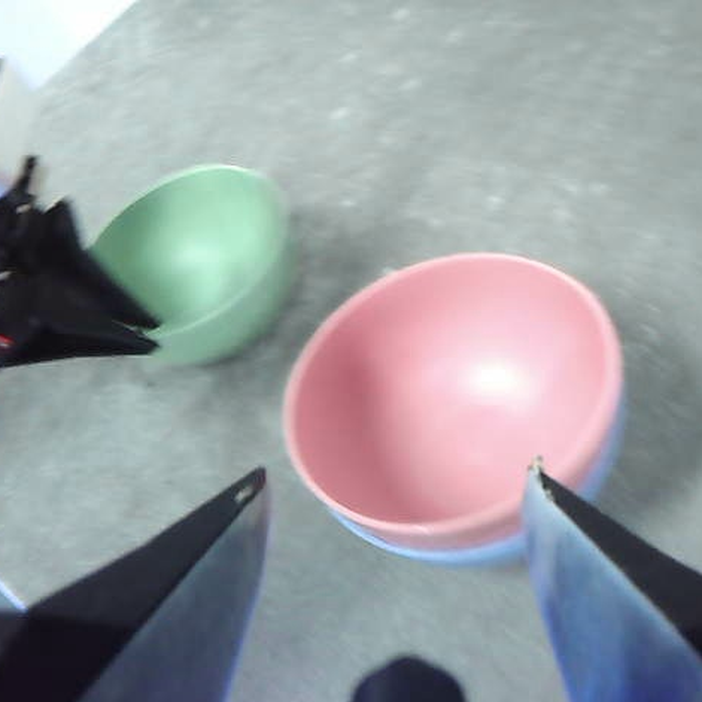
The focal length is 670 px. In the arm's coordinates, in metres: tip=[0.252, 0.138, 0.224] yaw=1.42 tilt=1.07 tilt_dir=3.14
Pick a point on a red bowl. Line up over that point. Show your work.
Red bowl: pixel (461, 388)
Going straight down, the gripper lands: below the image
Error right in the image ≈ -0.011 m
Error up in the image ≈ 0.156 m
Image right, in the arm's axes = (cos(yaw), sin(yaw)) = (cos(1.42), sin(1.42)) = (0.150, 0.989)
Image up, in the arm's axes = (-sin(yaw), cos(yaw)) = (-0.989, 0.150)
Move = error right × image right + error up × image up = -0.011 × (0.150, 0.989) + 0.156 × (-0.989, 0.150) = (-0.156, 0.013) m
Goal = tip + move = (0.252, 0.138) + (-0.156, 0.013) = (0.096, 0.151) m
Distance to move = √((-0.156)² + 0.013²) = 0.157 m
Lined up to begin with (within 0.02 m)? 0.157 ≥ 0.02, so no
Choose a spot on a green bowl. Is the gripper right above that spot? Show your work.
Green bowl: pixel (200, 261)
Going straight down, the gripper lands: below the image
Error right in the image ≈ -0.204 m
Error up in the image ≈ 0.313 m
Image right, in the arm's axes = (cos(yaw), sin(yaw)) = (cos(1.42), sin(1.42)) = (0.150, 0.989)
Image up, in the arm's axes = (-sin(yaw), cos(yaw)) = (-0.989, 0.150)
Move = error right × image right + error up × image up = -0.204 × (0.150, 0.989) + 0.313 × (-0.989, 0.150) = (-0.340, -0.155) m
Goal = tip + move = (0.252, 0.138) + (-0.340, -0.155) = (-0.088, -0.017) m
Distance to move = √((-0.340)² + (-0.155)²) = 0.374 m
Lined up (within 0.02 m)? 0.374 ≥ 0.02, so no
